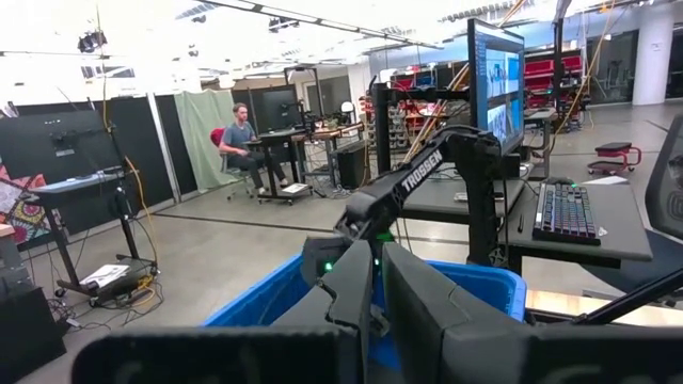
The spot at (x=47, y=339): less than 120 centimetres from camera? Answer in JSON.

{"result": false}

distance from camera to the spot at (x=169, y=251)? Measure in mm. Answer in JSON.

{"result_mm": 3537}

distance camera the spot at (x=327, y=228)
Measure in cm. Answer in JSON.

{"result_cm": 350.5}

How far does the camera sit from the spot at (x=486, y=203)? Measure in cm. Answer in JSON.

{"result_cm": 64.5}

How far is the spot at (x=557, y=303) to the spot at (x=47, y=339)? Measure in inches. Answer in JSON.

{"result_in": 107.4}

